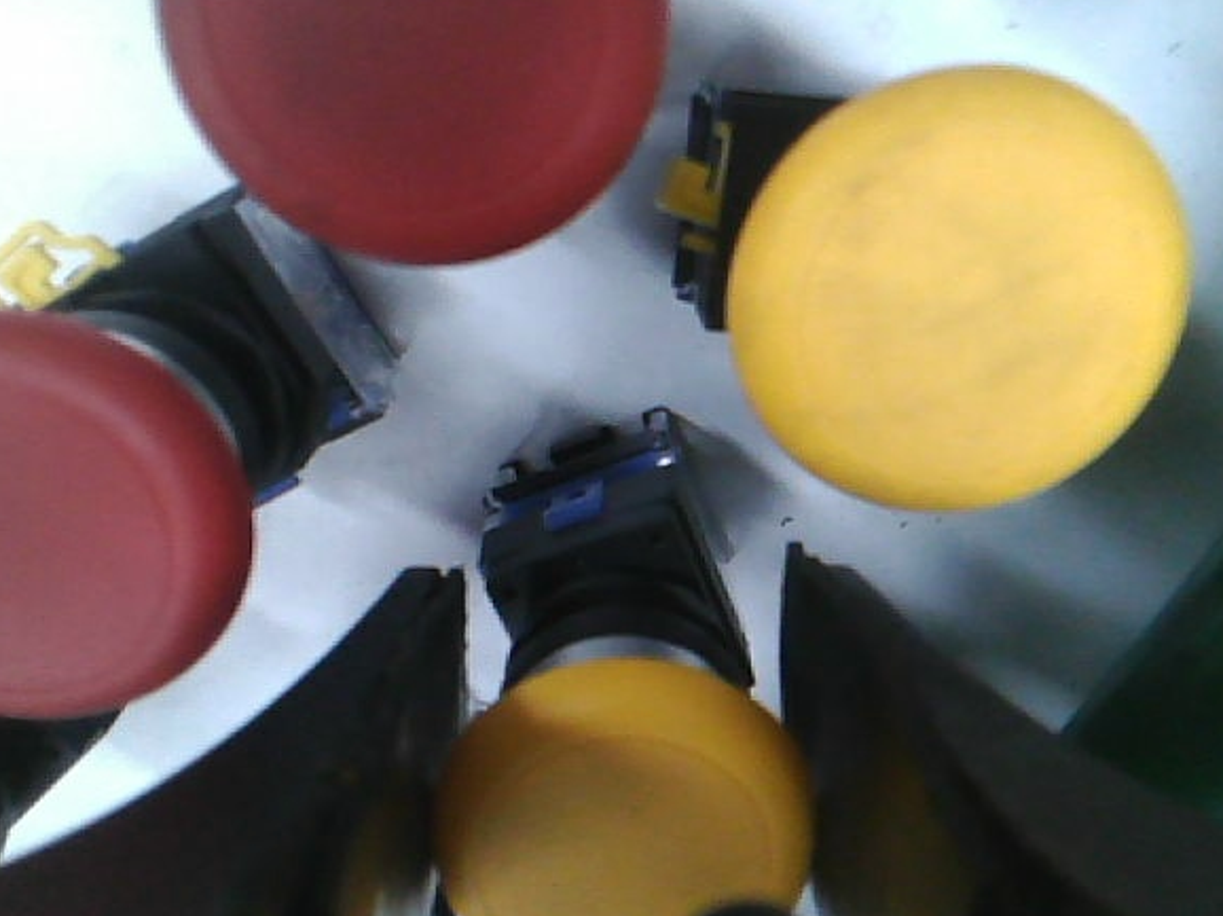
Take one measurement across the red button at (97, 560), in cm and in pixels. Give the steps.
True size: about 3.4 cm
Edge pixels: (97, 331), (97, 709)
Size in the image = 709 - 331 = 378 px
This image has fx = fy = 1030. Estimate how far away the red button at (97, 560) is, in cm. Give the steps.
Distance from the camera = focal length * true size / size in the image = 1030 * 3.4 / 378 = 9.3 cm
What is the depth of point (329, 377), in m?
0.14
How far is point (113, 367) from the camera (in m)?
0.09
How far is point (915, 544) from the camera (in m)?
0.18
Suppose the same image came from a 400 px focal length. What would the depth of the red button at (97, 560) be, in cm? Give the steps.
Distance from the camera = focal length * true size / size in the image = 400 * 3.4 / 378 = 3.6 cm
